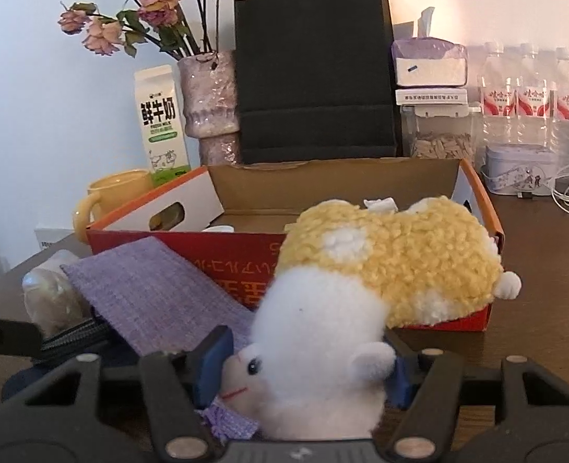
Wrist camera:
Checking: how far is the plush toy at column 353, row 278 from my camera right now? In millimeters, please. Number only.
Answer: 129
Checking: how far is the spot at pixel column 462, row 66 from my camera right now? In millimeters, please. Number only.
Answer: 462
Checking: how far is the spot at pixel column 538, row 102 from my camera right now? In millimeters, please. Number only.
Answer: 497
Checking: how far is the spot at pixel column 464, row 157 from my camera right now? In millimeters, please. Number only.
Answer: 516
Checking: how far is the spot at pixel column 298, row 255 from my camera right now? In millimeters, please. Number only.
Answer: 141
Checking: how far is the spot at pixel column 60, row 132 from my camera right now? In millimeters, please. Number only.
Answer: 998
